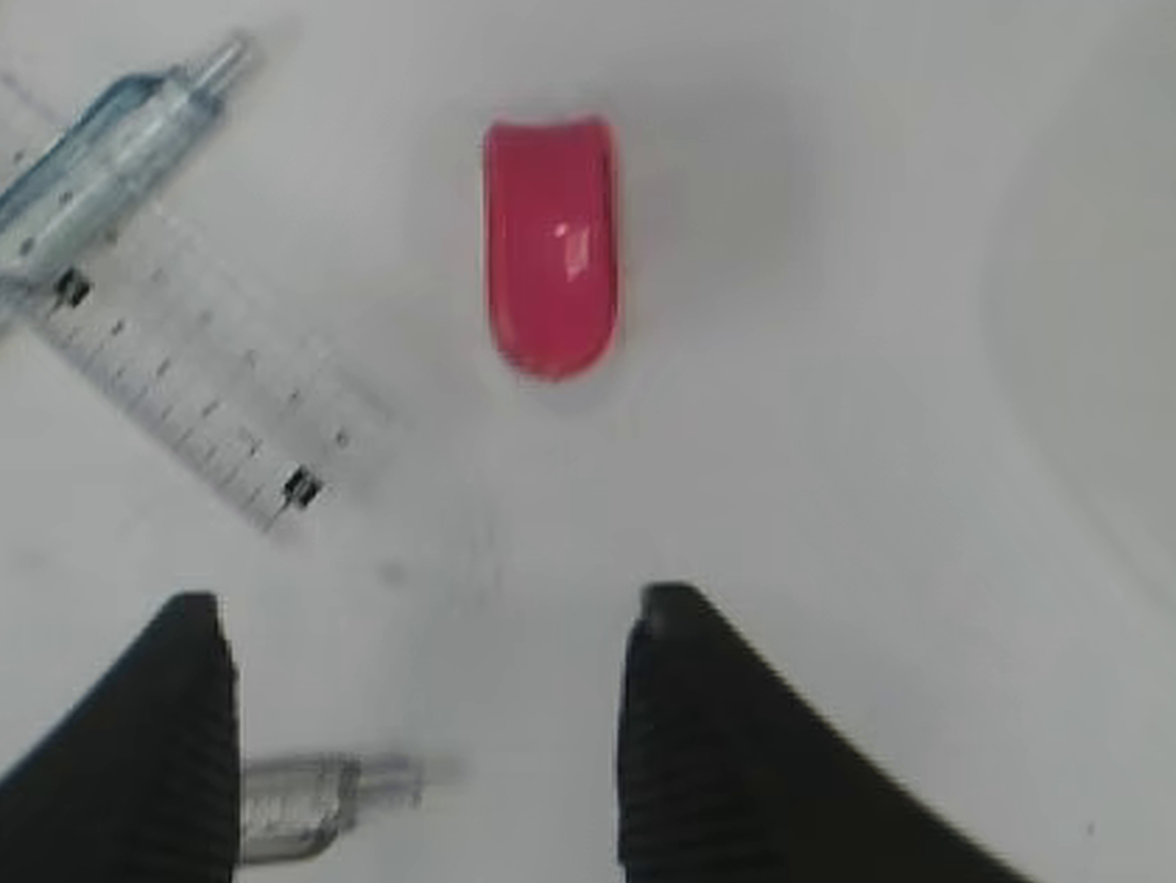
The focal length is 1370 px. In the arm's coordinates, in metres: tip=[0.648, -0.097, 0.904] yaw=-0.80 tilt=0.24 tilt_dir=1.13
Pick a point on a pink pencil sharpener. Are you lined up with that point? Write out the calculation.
Pink pencil sharpener: pixel (551, 247)
Going straight down, the gripper lands at: (468, 357)
Gap right in the image ≈ 0.013 m
Gap up in the image ≈ 0.024 m
Image right, in the arm's axes = (cos(yaw), sin(yaw)) = (cos(-0.80), sin(-0.80)) = (0.697, -0.717)
Image up, in the arm's axes = (-sin(yaw), cos(yaw)) = (0.717, 0.697)
Move = gap right × image right + gap up × image up = 0.013 × (0.697, -0.717) + 0.024 × (0.717, 0.697) = (0.026, 0.007) m
New position = tip + move = (0.648, -0.097) + (0.026, 0.007) = (0.674, -0.090) m
Distance to move = √(0.026² + 0.007²) = 0.027 m
Lined up (within 0.02 m)? 0.027 ≥ 0.02, so no
